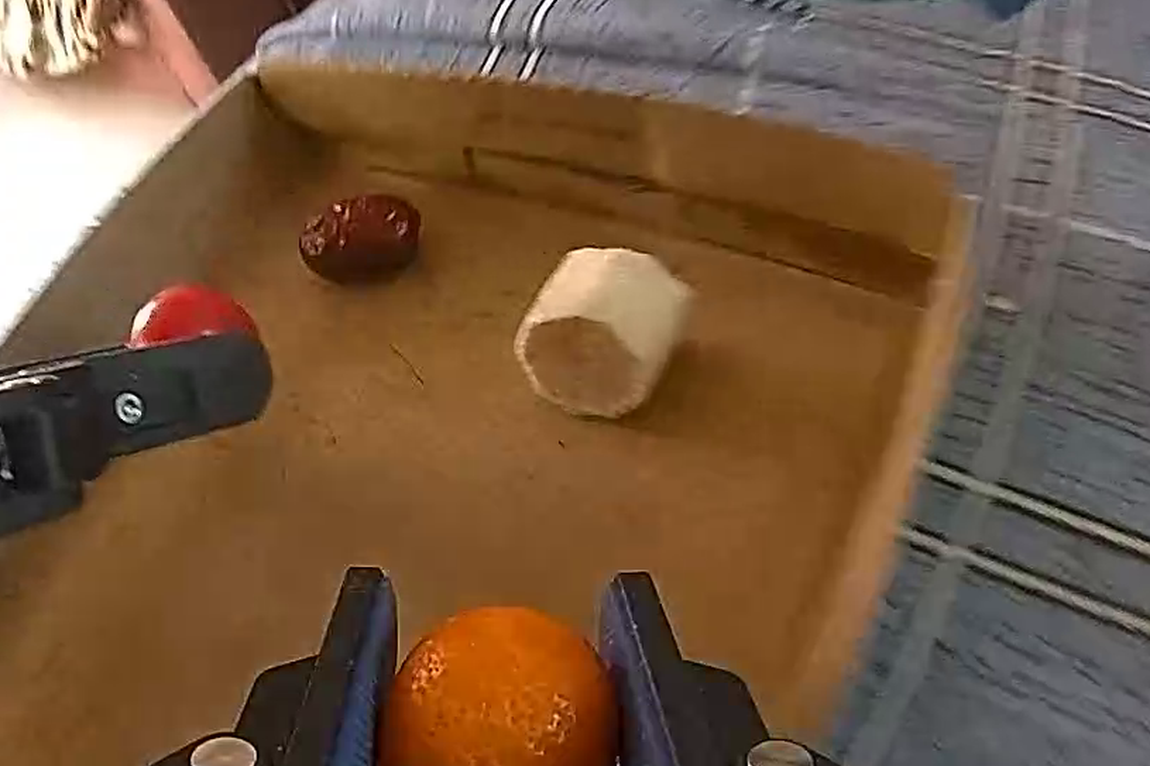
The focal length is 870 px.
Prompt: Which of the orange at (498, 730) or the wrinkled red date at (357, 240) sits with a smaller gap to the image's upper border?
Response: the wrinkled red date

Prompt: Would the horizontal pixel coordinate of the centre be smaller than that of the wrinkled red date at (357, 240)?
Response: no

